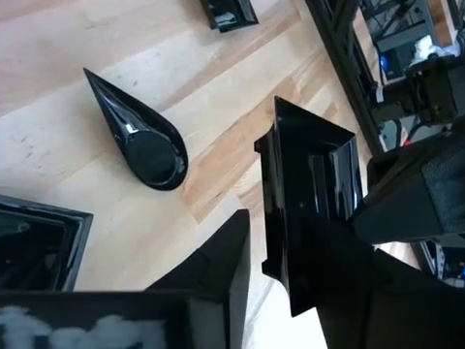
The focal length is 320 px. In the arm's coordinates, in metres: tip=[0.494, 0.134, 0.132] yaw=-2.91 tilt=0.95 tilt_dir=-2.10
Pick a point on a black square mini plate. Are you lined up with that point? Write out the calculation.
Black square mini plate: at (309, 198)
Going straight down, the gripper lands at: (283, 226)
Gap right in the image ~ 0.007 m
Gap up in the image ~ 0.010 m
Image right, in the arm's axes = (cos(yaw), sin(yaw)) = (cos(-2.91), sin(-2.91)) = (-0.973, -0.230)
Image up, in the arm's axes = (-sin(yaw), cos(yaw)) = (0.230, -0.973)
Move = gap right * image right + gap up * image up = 0.007 * (-0.973, -0.230) + 0.010 * (0.230, -0.973) = (-0.005, -0.011) m
Target = tip + move = (0.494, 0.134) + (-0.005, -0.011) = (0.489, 0.123) m
Distance to move = sqrt((-0.005)**2 + (-0.011)**2) = 0.012 m
Lined up (within 0.02 m)? 0.012 < 0.02, so yes
